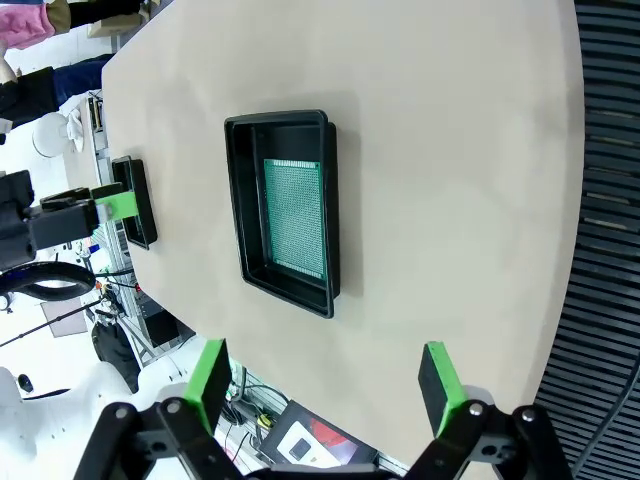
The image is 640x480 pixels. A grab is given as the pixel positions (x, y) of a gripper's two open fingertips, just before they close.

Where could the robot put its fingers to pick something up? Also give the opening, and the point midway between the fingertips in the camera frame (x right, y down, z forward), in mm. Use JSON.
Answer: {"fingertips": [[268, 100], [269, 133]], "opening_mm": 34, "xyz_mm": [-50, -131, 336]}

